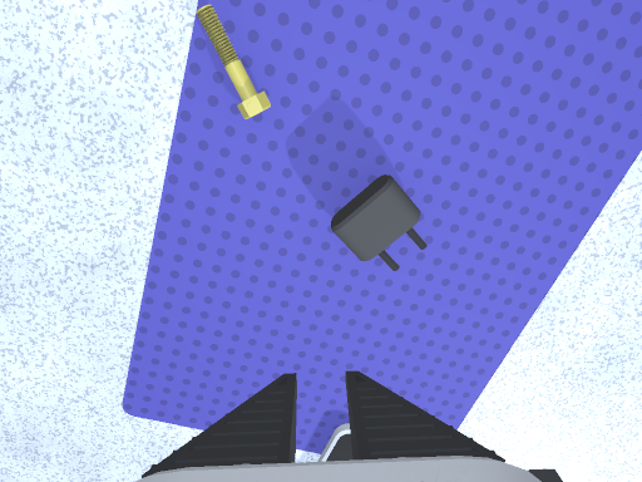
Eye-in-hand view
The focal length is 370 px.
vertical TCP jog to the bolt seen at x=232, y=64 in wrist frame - up 10.4 cm
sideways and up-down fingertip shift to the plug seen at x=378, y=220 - right 3.0 cm, up 3.5 cm
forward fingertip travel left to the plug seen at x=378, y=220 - 6.8 cm
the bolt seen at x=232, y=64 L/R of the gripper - left
